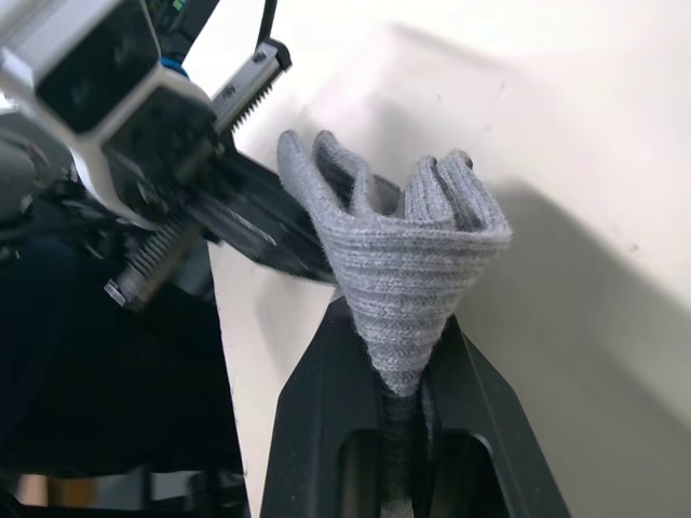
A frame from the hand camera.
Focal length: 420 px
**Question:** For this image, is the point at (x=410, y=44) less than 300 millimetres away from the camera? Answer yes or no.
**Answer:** Yes.

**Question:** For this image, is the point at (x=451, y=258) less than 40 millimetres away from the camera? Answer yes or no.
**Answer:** No.

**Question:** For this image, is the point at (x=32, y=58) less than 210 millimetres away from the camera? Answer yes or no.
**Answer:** Yes.

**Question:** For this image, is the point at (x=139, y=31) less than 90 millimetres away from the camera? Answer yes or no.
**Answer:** No.

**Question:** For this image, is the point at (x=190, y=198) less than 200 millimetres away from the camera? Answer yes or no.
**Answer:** Yes.

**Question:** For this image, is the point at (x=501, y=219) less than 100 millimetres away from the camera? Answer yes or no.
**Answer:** Yes.

